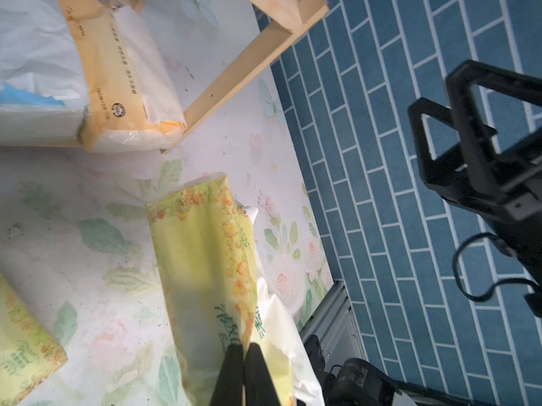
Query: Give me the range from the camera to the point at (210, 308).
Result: Its depth is about 9.1 centimeters.
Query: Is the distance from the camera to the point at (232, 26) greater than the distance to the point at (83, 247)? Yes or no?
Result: yes
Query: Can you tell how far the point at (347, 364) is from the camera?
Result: 36.4 centimeters from the camera.
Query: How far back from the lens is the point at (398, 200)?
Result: The camera is 55.3 centimeters from the point at (398, 200).
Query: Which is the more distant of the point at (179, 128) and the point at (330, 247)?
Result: the point at (330, 247)
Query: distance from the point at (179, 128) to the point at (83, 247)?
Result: roughly 14.8 centimeters
